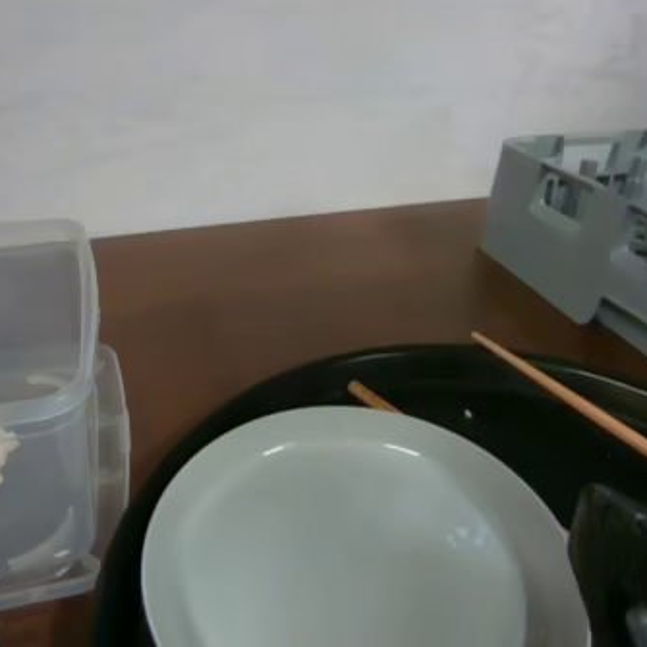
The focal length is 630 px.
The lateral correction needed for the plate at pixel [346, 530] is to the right.
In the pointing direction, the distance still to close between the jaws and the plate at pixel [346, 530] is 6.1 in.
